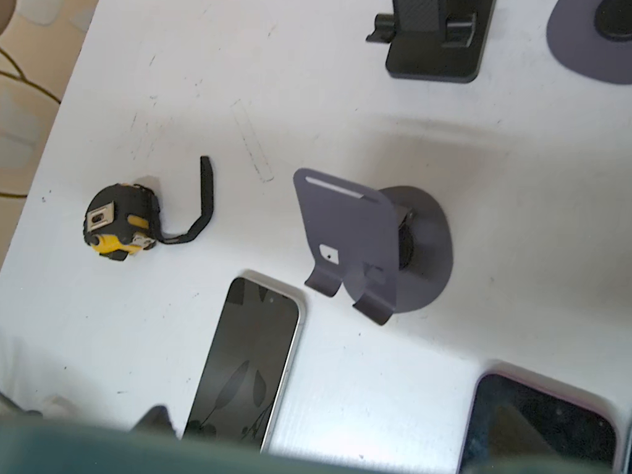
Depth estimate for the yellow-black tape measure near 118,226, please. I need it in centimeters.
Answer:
38.2
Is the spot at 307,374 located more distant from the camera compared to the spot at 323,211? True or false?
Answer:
true
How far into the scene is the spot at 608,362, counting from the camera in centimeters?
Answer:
22.6
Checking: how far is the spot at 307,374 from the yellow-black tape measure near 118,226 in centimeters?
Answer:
21.2
